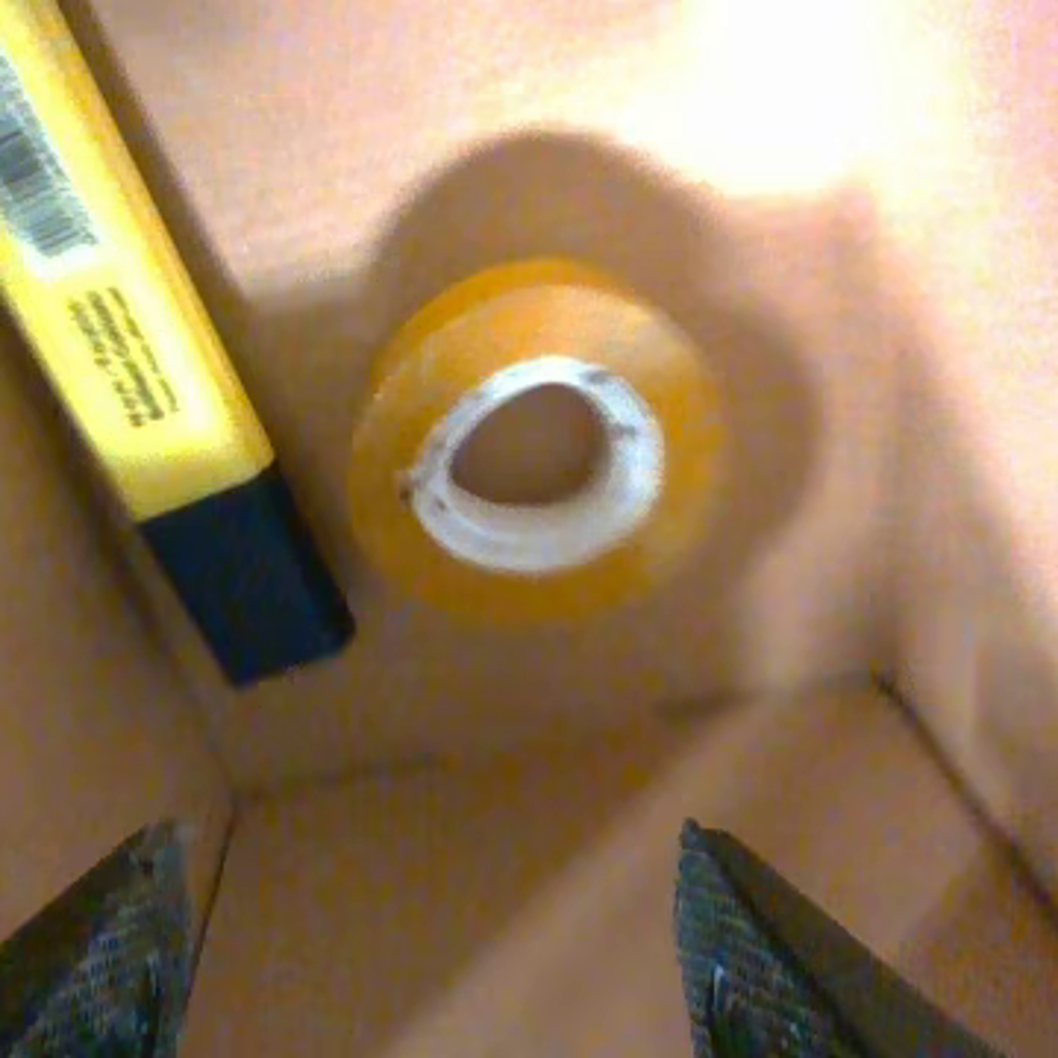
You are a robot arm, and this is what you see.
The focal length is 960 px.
1. How wide should I open the fingers to get around the tape roll (millimeters)? Digits only.
58
2. Depth of the tape roll from the viewer (millimeters)? Digits only.
140
